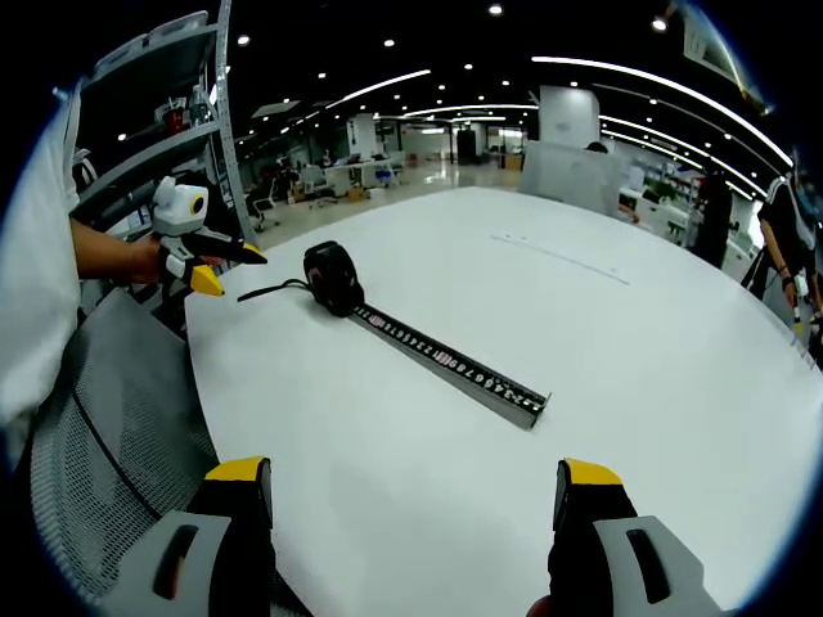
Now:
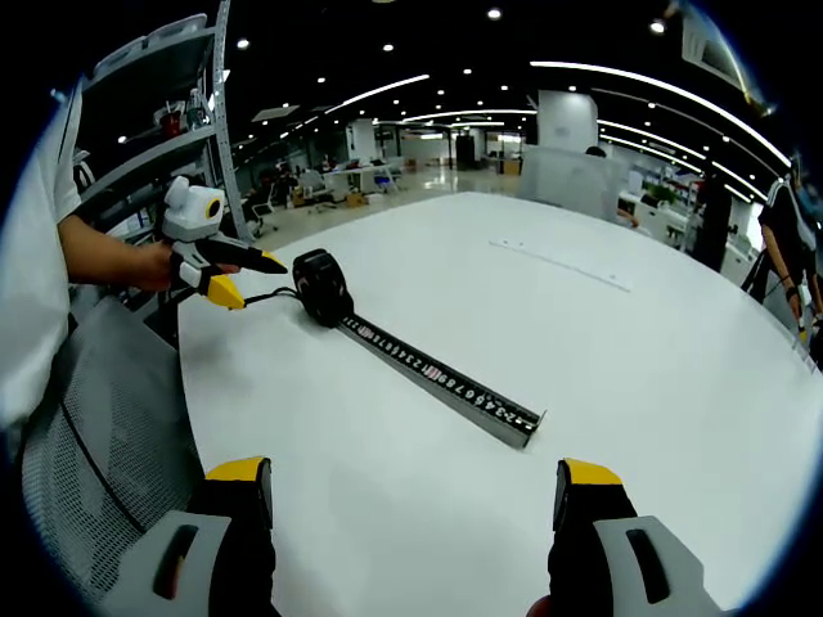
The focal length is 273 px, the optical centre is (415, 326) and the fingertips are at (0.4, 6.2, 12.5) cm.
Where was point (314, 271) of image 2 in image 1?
[325, 263]
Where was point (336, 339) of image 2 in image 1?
[347, 329]
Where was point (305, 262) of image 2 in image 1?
[317, 254]
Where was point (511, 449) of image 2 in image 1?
[519, 429]
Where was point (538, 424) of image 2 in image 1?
[544, 406]
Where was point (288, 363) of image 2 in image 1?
[297, 353]
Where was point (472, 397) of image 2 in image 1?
[482, 381]
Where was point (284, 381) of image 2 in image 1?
[292, 371]
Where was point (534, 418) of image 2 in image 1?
[541, 400]
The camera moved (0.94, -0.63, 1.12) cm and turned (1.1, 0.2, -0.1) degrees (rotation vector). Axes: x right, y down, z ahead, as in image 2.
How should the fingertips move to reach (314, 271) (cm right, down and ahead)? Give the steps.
Match in image 1: (325, 263)
Lens distortion: too large to triangulate
Estimated depth ~ 30.1 cm
Right of the camera ~ -11.9 cm
Down from the camera ~ -6.4 cm
Offset = (right, down, depth) - fingertips = (-11.9, -6.4, 30.1) - (0.4, 6.2, 12.5) = (-12.3, -12.6, 17.6) cm
Would closing now pinch that exact spot? no
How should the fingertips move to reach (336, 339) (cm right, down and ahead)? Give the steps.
Match in image 1: (347, 329)
Lens distortion: too large to triangulate
Estimated depth ~ 29.5 cm
Right of the camera ~ -8.8 cm
Down from the camera ~ 1.5 cm
Offset = (right, down, depth) - fingertips = (-8.8, 1.5, 29.5) - (0.4, 6.2, 12.5) = (-9.2, -4.7, 17.0) cm
Would closing now pinch that exact spot? no
